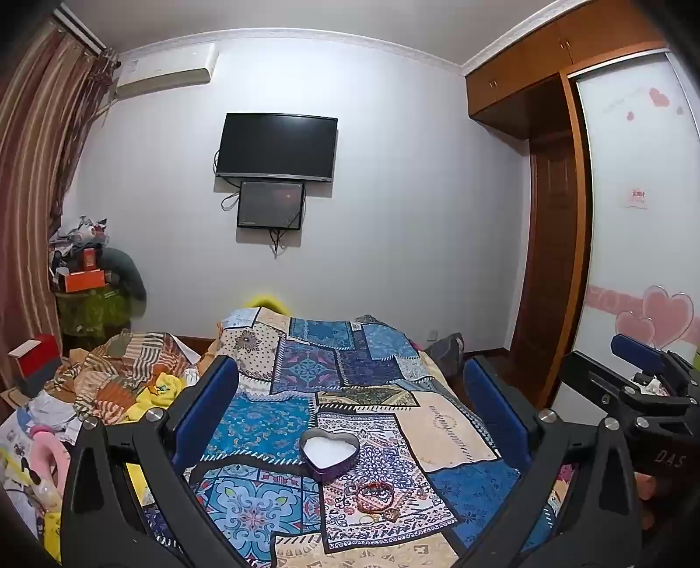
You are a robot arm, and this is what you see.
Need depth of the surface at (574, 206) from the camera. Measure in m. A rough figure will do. 1.4m or so.
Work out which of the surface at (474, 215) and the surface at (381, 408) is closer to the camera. The nearer one is the surface at (381, 408).
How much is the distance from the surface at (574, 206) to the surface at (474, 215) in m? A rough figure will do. Straight line: 0.8m.
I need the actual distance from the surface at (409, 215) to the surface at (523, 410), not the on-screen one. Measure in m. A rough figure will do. 1.8m
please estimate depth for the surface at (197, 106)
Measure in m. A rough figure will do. Roughly 1.3m.
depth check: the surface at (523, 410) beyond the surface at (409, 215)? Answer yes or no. No.
